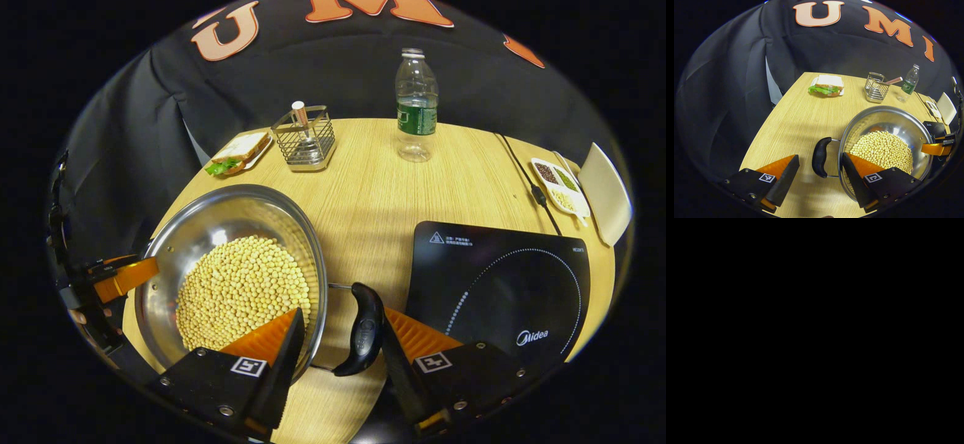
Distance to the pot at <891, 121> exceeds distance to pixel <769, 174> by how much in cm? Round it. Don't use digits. twelve centimetres
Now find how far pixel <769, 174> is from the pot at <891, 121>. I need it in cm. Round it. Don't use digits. twenty-seven centimetres
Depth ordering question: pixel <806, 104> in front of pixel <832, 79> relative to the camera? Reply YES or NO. YES
